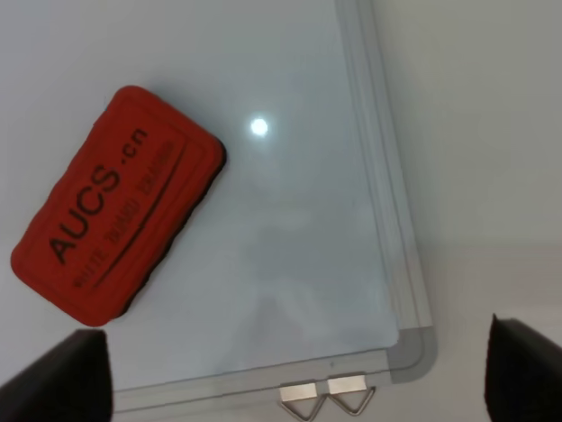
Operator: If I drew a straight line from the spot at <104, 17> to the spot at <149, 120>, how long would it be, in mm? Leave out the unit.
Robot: 72
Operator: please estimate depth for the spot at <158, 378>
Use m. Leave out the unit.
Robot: 0.288
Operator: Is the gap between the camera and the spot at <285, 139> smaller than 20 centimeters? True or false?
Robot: False
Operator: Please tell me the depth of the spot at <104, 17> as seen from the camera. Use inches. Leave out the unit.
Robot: 11.5
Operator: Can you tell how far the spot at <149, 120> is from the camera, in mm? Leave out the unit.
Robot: 262
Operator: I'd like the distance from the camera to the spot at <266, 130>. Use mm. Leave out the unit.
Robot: 283
